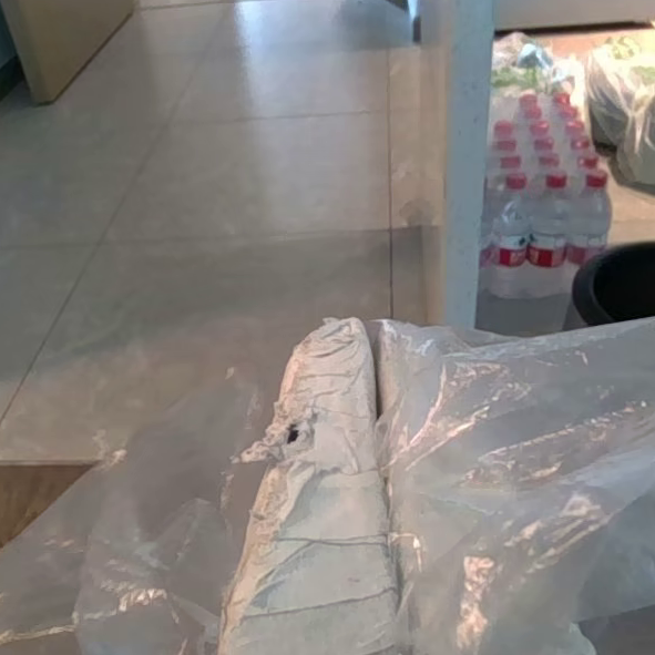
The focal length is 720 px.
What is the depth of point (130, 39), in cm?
259.4
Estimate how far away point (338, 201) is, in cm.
154.2
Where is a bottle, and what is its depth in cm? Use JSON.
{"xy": [513, 225], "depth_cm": 115.1}
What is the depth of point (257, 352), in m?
1.182
